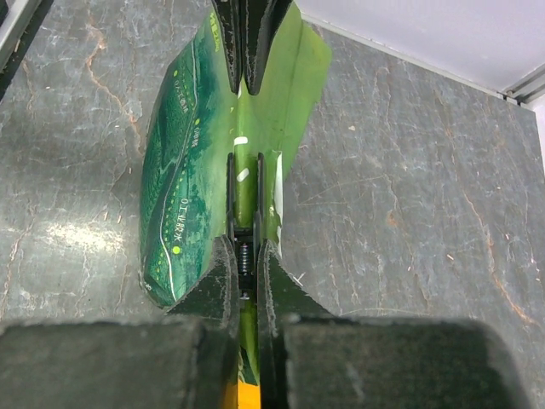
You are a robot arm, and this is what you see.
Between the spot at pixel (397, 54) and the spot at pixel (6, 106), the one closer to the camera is the spot at pixel (6, 106).
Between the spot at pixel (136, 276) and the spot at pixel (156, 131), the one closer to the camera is the spot at pixel (156, 131).
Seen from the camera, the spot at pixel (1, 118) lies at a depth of 0.336 metres.
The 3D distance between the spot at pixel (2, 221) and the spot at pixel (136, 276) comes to 0.125 metres.
